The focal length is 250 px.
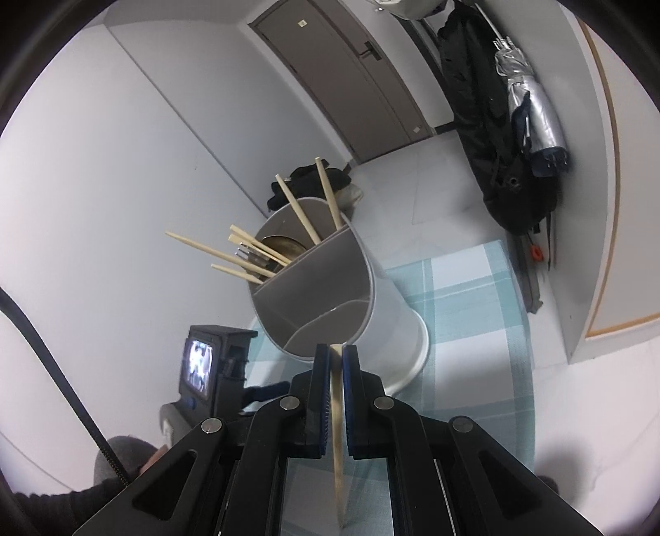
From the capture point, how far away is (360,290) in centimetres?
22.6

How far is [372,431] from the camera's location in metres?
0.07

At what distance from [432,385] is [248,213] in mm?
1337

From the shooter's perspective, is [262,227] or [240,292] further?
[240,292]

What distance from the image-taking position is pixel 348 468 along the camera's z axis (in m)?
0.20

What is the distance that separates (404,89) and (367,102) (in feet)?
1.24

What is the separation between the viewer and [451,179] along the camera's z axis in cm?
126.5

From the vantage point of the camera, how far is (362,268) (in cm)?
21.1

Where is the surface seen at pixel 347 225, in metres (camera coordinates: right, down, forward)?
(0.008, -0.046, 0.193)

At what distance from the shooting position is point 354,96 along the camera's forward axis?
6.271 ft

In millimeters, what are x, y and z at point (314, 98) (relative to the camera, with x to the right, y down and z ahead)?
(-222, -1815, 1988)

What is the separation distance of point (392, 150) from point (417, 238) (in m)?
1.64

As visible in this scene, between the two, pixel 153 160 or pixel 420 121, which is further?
pixel 420 121

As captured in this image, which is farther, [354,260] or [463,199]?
[463,199]

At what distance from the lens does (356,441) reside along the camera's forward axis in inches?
2.64

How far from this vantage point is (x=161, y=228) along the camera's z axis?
2.937 feet

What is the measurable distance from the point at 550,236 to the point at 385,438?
65.3cm
